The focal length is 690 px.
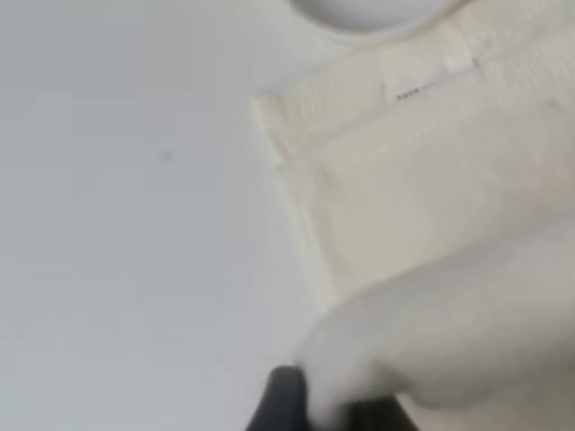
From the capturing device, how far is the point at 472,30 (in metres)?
0.215

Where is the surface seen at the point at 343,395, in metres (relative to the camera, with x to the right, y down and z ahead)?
(0.009, 0.028, 0.106)

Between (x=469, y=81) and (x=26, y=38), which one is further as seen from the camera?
(x=26, y=38)

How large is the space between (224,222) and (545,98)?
0.109 m

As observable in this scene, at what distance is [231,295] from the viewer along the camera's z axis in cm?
22.9

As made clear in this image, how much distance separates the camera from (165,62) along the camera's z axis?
254 millimetres

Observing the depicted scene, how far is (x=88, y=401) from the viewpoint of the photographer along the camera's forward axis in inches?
9.36

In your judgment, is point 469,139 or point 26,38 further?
point 26,38

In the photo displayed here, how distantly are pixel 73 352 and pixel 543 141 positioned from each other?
0.556ft

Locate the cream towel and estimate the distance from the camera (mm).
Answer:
(474, 187), 206 mm

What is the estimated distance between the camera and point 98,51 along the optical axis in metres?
0.263

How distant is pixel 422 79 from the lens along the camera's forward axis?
0.721 feet

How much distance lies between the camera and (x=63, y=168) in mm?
258

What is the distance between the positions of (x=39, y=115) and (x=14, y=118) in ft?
0.036

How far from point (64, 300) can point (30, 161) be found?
5.6 centimetres

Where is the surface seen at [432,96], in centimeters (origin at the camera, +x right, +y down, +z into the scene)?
(4.5, -3.7, 21.6)

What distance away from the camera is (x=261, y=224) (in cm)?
23.1
